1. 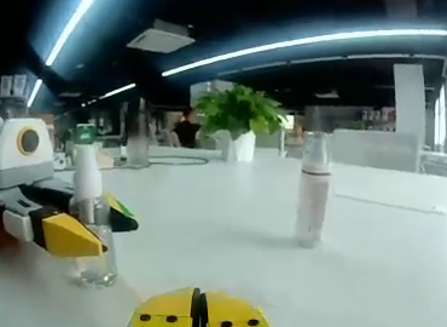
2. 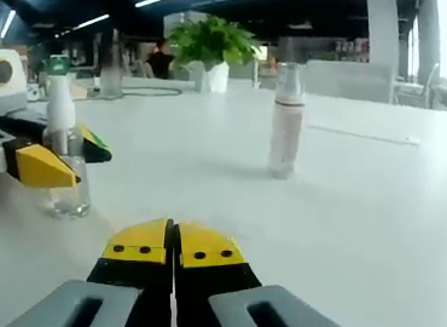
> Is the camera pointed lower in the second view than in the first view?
yes
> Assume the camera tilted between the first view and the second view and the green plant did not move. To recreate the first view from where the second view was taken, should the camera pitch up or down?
up
